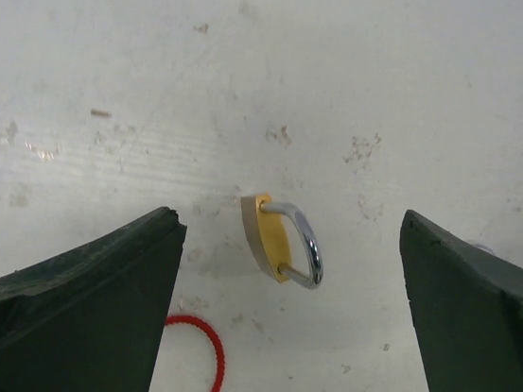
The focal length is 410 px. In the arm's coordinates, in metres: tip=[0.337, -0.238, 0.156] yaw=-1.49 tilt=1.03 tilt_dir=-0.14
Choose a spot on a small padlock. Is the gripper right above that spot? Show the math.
Small padlock: at (266, 233)
Going straight down, the gripper lands at: (220, 214)
Error right in the picture ≈ 0.023 m
Error up in the picture ≈ -0.012 m
Picture right, in the arm's axes = (cos(yaw), sin(yaw)) = (cos(-1.49), sin(-1.49)) = (0.081, -0.997)
Picture up, in the arm's axes = (-sin(yaw), cos(yaw)) = (0.997, 0.081)
Move = error right × picture right + error up × picture up = 0.023 × (0.081, -0.997) + (-0.012) × (0.997, 0.081) = (-0.010, -0.024) m
New position = tip + move = (0.337, -0.238) + (-0.010, -0.024) = (0.327, -0.262) m
Distance to move = √((-0.010)² + (-0.024)²) = 0.026 m
Lined up (within 0.02 m)? 0.026 ≥ 0.02, so no
